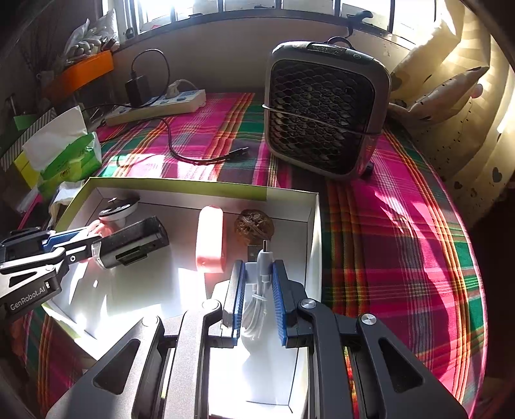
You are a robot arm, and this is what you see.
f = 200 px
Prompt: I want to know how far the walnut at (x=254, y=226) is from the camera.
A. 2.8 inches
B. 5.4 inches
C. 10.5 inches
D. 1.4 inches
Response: B

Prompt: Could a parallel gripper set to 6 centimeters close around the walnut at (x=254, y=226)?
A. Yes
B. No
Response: A

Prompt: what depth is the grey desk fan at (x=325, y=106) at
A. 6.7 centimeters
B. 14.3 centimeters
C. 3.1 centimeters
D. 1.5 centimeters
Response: B

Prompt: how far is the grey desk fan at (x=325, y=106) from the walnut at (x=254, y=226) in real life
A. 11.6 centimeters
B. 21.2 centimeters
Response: A

